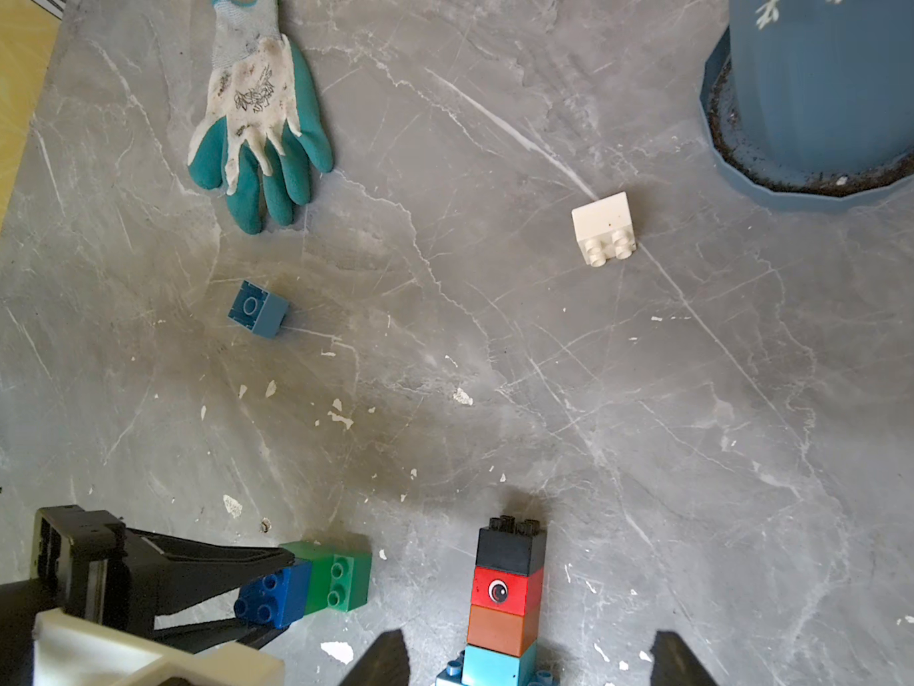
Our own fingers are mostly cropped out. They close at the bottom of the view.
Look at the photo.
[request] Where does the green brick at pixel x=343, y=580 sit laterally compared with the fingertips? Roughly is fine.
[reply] Left 4 in.
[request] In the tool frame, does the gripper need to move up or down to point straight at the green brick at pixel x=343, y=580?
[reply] Down.
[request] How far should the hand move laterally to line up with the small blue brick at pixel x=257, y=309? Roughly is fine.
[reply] Left 8 in.
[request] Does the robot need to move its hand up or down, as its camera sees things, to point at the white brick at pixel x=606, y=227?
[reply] Up.
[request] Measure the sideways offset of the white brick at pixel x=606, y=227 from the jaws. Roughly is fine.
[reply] Right 2 in.
